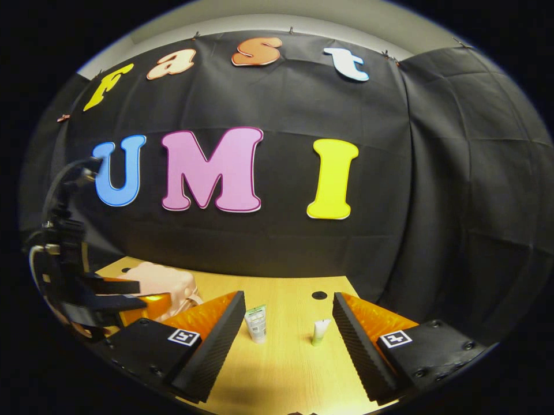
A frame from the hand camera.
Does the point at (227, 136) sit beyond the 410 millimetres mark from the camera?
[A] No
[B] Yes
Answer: B
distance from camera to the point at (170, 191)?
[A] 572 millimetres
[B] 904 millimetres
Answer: A
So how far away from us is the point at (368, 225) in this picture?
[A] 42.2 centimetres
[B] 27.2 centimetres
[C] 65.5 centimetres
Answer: C
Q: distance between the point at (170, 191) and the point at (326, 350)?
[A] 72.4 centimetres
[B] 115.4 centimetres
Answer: A
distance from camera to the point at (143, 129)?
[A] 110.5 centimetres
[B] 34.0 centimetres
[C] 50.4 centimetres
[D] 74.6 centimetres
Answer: C
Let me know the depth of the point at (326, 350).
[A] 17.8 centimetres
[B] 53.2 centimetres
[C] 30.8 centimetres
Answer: C
